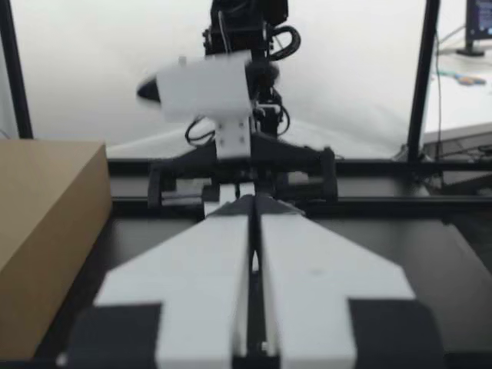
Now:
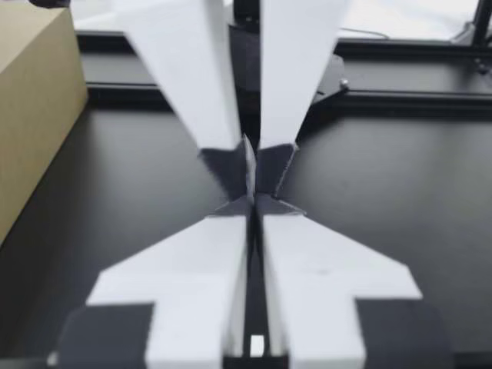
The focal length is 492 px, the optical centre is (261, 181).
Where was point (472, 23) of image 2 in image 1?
[406, 145]
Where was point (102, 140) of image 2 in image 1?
[125, 239]
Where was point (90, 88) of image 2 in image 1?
[114, 201]
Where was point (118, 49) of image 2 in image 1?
[136, 172]
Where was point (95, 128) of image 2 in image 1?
[117, 230]
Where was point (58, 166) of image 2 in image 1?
[94, 258]
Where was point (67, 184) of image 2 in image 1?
[101, 270]
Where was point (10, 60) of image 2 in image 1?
[70, 181]
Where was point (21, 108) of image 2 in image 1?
[74, 214]
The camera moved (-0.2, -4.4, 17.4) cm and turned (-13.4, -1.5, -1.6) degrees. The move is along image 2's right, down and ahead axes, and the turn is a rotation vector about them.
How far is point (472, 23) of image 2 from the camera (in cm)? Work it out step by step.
Same point in image 1: (406, 145)
Lens distortion: small
Without the rotation = (406, 145) rotated by (13.4, 1.5, 1.6) degrees = (430, 29)
Parallax in x = 430 − 472 = -42 px
Pixels from centre = 430 − 261 = 169 px
Depth = (focal length × move right − pixels from centre × move ahead) / parallax = (492 × (-0.2) − 169 × 17.4) / (-42) = (-98.4 − 2940.6) / (-42) = -3039 / (-42) = 72.4 cm
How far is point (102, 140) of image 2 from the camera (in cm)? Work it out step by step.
Same point in image 1: (125, 239)
Lens distortion: small
Without the rotation = (125, 239) rotated by (13.4, 1.5, 1.6) degrees = (139, 120)
Parallax in x = 139 − 102 = 37 px
Pixels from centre = 139 − 261 = -122 px
Depth = (focal length × move right − pixels from centre × move ahead) / parallax = (492 × (-0.2) − (-122) × 17.4) / 37 = (-98.4 − (-2122.8)) / 37 = 2024.4 / 37 = 54.7 cm
